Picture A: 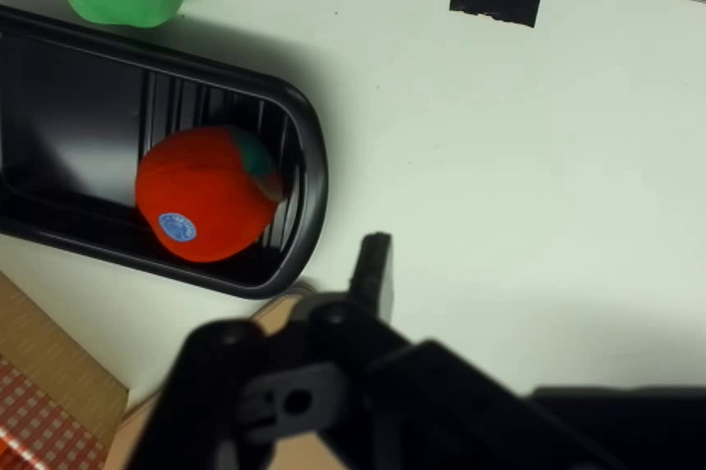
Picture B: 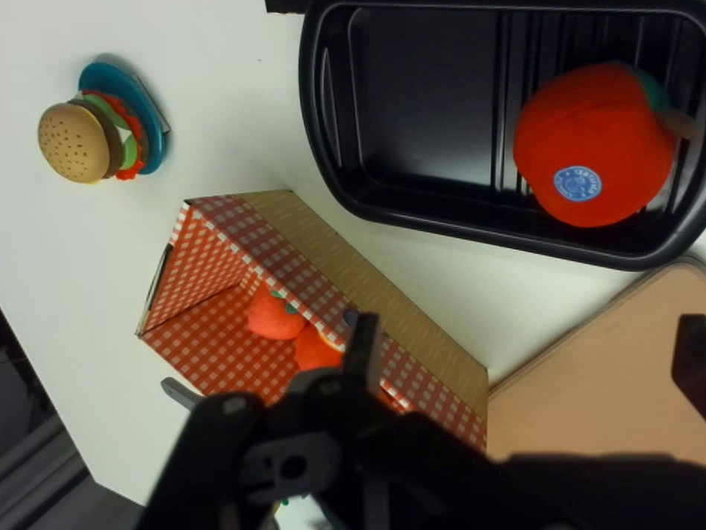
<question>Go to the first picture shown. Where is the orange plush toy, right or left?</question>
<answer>left</answer>
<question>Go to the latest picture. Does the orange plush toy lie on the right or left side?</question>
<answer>right</answer>
